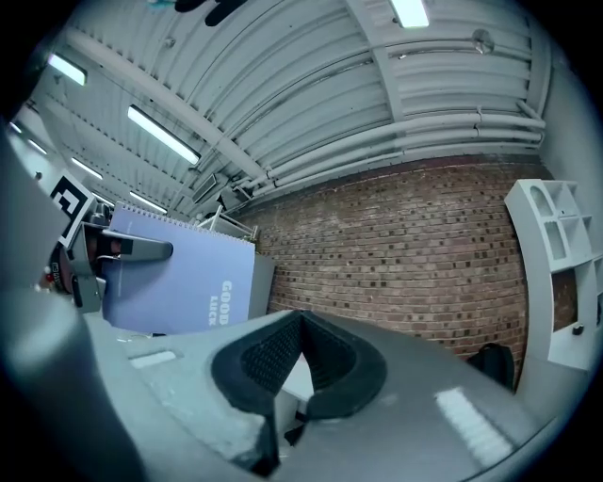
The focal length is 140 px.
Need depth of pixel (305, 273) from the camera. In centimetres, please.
136.6 cm
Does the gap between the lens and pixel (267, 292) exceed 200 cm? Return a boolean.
false
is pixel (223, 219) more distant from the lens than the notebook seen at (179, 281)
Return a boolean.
true
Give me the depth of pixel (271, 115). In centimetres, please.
128.3 cm
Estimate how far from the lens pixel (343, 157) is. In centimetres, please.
130.0 cm
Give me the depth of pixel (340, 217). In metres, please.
1.389 m
